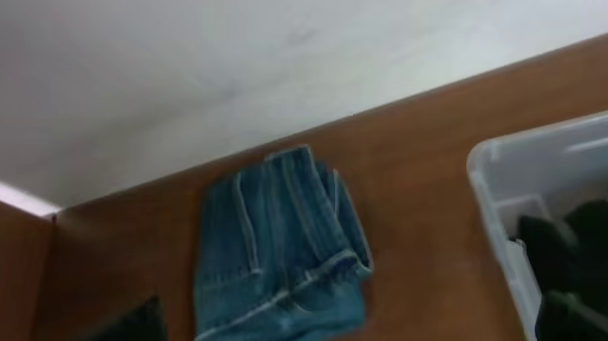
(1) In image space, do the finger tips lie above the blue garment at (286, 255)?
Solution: no
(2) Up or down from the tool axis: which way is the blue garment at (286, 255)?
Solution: down
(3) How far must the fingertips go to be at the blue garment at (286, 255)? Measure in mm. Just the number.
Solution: 385
